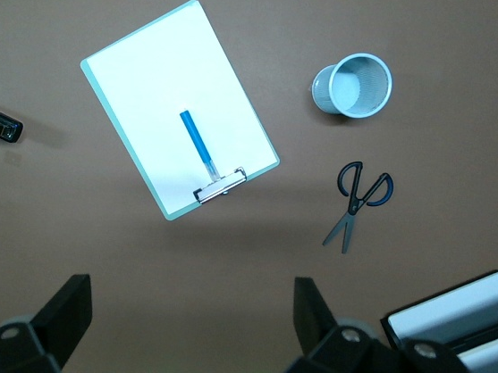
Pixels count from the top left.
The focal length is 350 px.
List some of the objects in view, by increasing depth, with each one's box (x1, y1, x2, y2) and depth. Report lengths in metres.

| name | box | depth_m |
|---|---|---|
| white mesh pen holder | [310, 53, 392, 118] | 0.559 |
| clipboard with white paper | [81, 0, 279, 220] | 0.574 |
| blue marker | [180, 111, 247, 204] | 0.592 |

